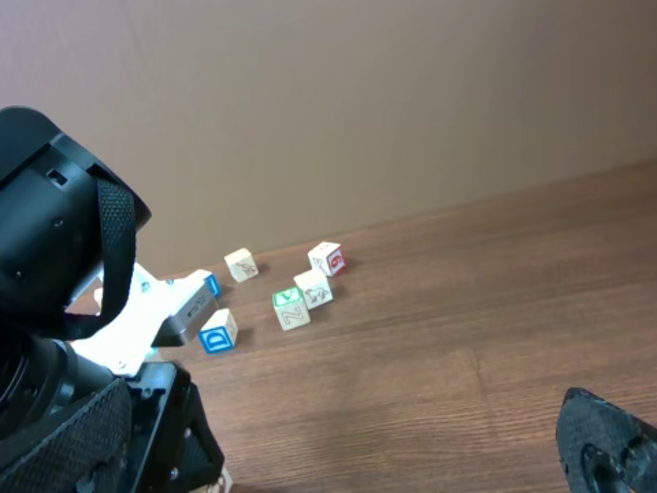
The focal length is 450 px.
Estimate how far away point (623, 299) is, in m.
0.369
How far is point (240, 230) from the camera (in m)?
0.641
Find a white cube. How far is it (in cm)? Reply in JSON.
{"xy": [311, 281], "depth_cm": 47.7}
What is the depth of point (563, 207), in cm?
54.1
